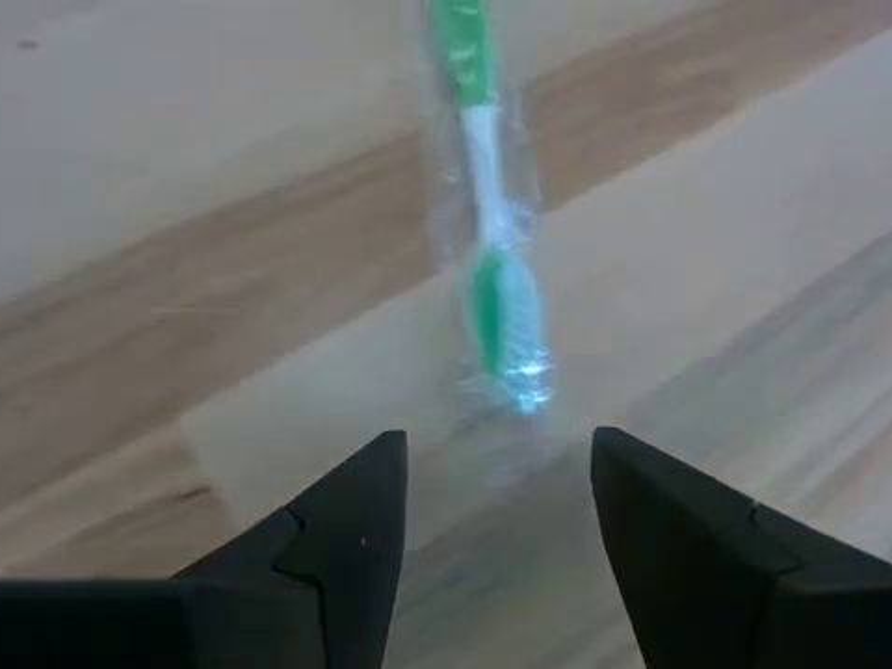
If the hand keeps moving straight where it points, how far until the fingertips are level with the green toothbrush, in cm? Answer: About 2.6 cm
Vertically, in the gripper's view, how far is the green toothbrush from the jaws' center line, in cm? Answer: Up: 2.2 cm
